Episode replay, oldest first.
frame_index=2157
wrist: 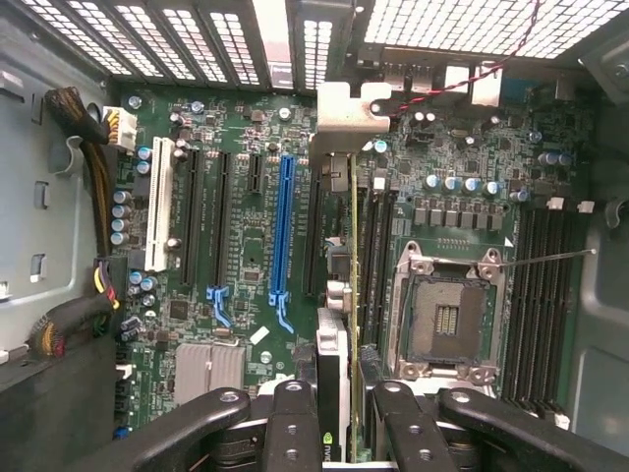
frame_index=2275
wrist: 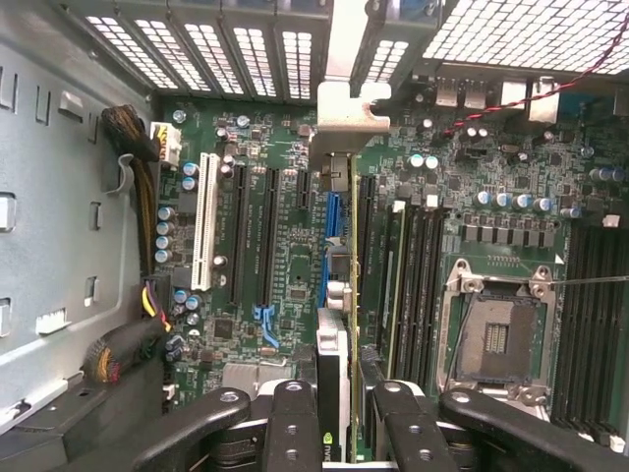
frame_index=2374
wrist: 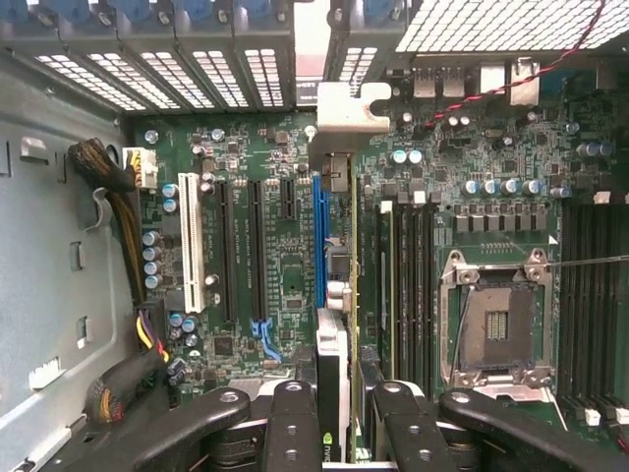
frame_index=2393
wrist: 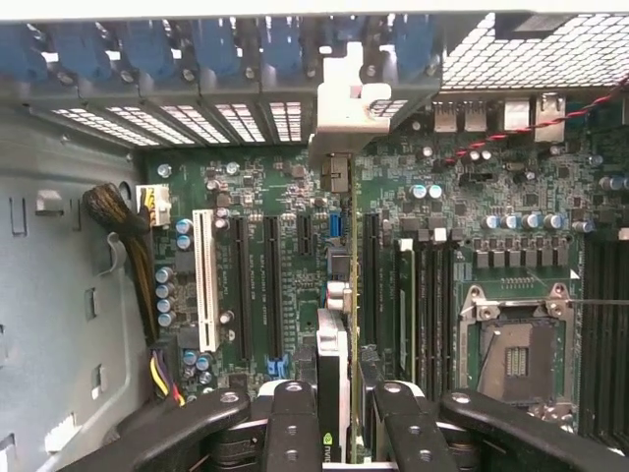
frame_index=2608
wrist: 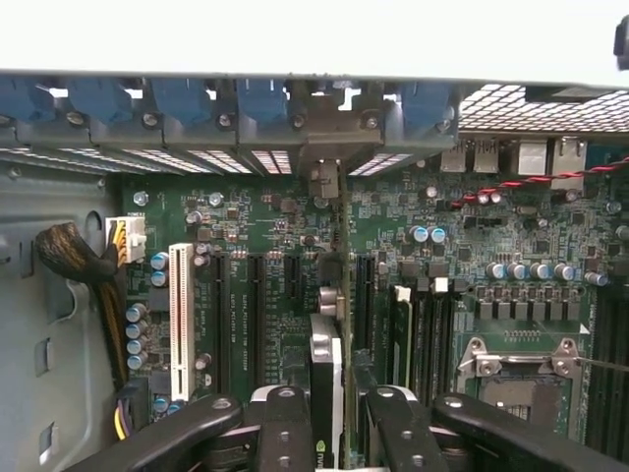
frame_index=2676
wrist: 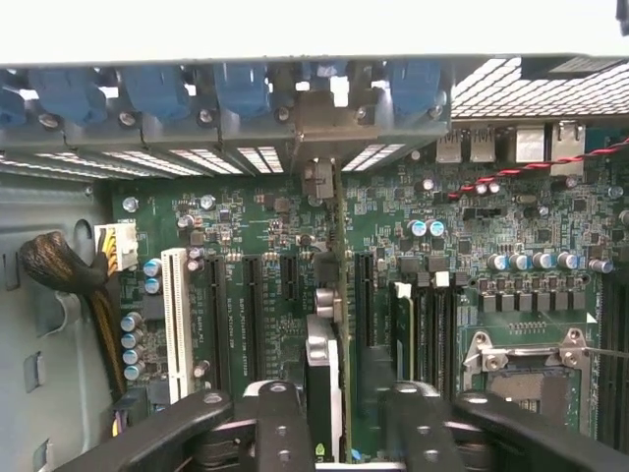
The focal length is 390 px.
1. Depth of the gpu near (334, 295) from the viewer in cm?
I'd say 15.0 cm.
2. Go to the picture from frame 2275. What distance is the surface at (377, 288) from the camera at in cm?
I'd say 25.5 cm.
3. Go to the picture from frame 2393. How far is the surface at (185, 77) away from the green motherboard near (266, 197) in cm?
Roughly 11.6 cm in a straight line.
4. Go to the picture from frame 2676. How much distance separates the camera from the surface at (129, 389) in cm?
I'd say 21.2 cm.
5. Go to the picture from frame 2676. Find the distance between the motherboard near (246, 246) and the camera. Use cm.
It's 21.3 cm away.
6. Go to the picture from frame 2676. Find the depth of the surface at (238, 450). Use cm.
The depth is 9.2 cm.
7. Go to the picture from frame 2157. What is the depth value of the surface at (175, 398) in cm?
25.6 cm or so.
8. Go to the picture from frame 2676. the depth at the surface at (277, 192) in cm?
21.1 cm, roughly.
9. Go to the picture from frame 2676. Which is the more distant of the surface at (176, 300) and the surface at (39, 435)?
The surface at (176, 300) is the farther one.
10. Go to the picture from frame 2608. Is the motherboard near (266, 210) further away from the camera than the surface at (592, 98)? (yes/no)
yes
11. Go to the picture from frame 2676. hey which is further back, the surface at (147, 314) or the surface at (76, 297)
Farther: the surface at (147, 314)
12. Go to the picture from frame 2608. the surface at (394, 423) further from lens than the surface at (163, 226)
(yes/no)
no
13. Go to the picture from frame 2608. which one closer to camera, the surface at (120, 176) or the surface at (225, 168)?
The surface at (225, 168) is in front.
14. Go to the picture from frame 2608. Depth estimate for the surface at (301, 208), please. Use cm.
21.8 cm, roughly.
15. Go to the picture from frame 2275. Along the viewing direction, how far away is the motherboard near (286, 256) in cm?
25.5 cm, roughly.
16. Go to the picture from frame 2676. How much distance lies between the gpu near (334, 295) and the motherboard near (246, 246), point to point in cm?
roughly 7.9 cm
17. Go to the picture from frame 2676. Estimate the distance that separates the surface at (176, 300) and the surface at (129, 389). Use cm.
Around 6.1 cm, point to point.
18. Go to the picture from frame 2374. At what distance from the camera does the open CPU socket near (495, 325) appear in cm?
Somewhere near 25.7 cm.
